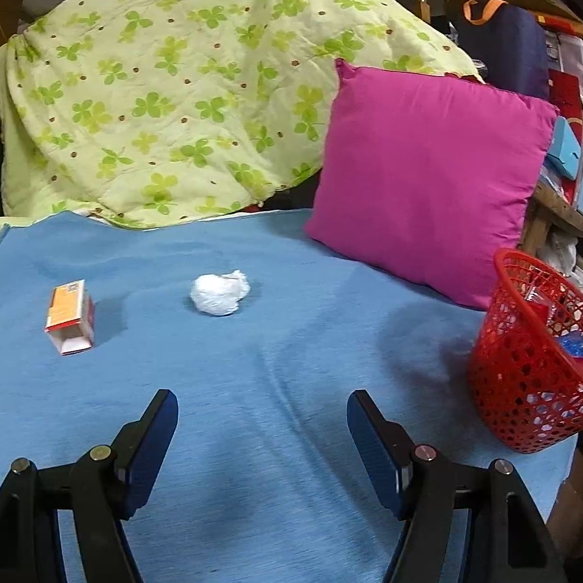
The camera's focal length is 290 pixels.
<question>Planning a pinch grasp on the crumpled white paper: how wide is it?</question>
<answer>51 millimetres</answer>
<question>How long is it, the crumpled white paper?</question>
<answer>77 millimetres</answer>
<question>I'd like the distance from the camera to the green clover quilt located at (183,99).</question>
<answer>709 millimetres</answer>
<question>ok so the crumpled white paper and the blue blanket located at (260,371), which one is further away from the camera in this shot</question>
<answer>the crumpled white paper</answer>
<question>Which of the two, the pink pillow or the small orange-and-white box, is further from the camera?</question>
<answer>the pink pillow</answer>
